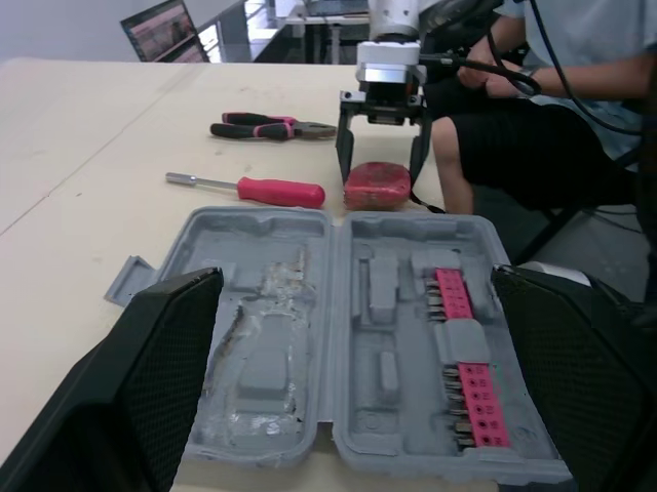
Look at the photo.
Give the depth of the point at (446,420) relative to the camera. Report lengths in m.

0.211 m.

How much further from the lens than the point at (551,370) is the point at (45,229) (m)?

0.280 m.

Less than 0.53 m from the camera: is that where the point at (49,263) is?

Yes.

Is the point at (110,245) in front of the point at (17,351), as seen from the camera?

No.

What distance is the point at (187,232) from the camera at (m)?

0.319 m.

